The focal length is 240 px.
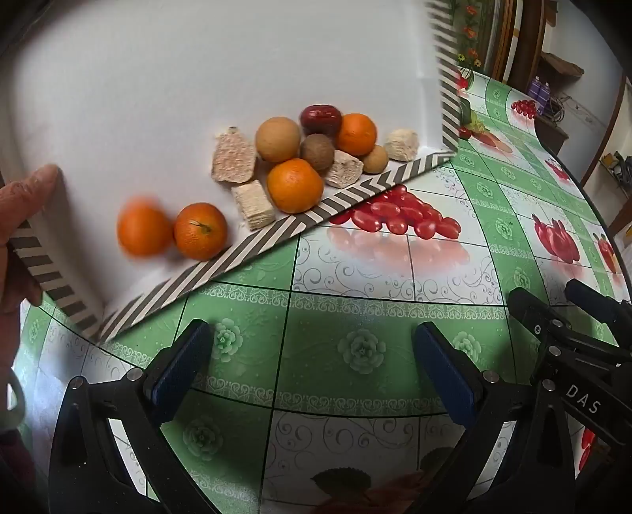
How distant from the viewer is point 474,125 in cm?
24.9

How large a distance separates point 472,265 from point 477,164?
0.502ft

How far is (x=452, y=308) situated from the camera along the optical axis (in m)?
0.120

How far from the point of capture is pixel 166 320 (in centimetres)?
11.5

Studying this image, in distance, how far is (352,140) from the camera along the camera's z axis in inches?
5.65

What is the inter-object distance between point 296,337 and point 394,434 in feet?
0.219

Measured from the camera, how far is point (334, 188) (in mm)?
159

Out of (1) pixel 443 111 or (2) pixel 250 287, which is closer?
(2) pixel 250 287

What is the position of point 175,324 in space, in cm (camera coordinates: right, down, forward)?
(-7.5, 3.6, 11.4)

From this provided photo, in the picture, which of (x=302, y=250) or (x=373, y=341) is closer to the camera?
(x=373, y=341)

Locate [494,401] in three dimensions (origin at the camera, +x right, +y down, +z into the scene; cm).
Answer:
(5.5, 4.3, 4.9)

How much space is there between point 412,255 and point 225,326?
0.115m

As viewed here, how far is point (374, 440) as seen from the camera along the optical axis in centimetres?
8.3

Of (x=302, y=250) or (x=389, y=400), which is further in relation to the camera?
(x=302, y=250)

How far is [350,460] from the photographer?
0.077 metres

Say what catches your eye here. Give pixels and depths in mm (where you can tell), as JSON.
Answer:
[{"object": "tan round fruit", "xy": [277, 138], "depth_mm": 117}, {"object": "tan block", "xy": [252, 204], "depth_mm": 123}, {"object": "tray", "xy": [276, 59]}, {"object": "dark red date", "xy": [320, 119], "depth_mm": 131}, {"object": "counter", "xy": [355, 284], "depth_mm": 129}]

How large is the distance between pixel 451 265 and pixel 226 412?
0.150 m

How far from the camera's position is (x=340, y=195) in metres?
0.154
